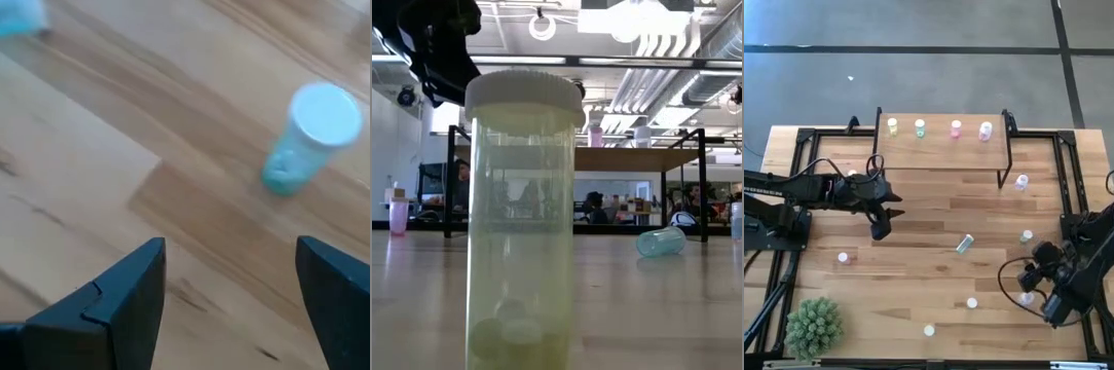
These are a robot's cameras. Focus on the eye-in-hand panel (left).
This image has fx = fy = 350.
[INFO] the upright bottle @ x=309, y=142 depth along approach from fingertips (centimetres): 2.9
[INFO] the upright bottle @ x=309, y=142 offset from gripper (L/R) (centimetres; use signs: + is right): +2.8
